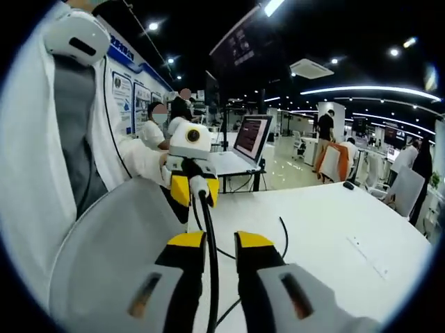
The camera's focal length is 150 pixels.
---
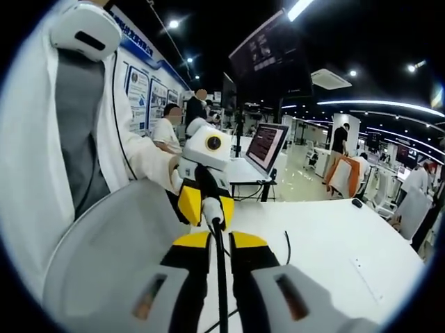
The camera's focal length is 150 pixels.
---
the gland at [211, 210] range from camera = 5.7 inches
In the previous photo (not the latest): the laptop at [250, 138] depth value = 29.4 inches
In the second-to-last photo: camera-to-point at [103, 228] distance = 7.1 inches
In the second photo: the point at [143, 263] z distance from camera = 9.4 inches
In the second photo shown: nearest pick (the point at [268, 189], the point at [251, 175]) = the point at [251, 175]
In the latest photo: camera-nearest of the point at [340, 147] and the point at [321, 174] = the point at [340, 147]
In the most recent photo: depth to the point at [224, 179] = 9.5 inches
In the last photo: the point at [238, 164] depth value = 31.5 inches
